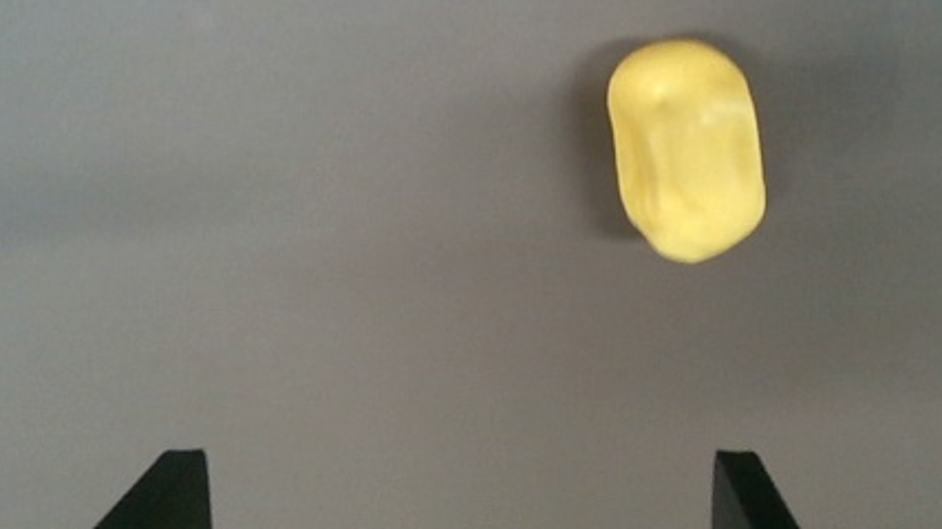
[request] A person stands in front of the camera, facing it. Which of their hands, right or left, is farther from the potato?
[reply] right
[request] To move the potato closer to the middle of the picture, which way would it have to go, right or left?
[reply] left
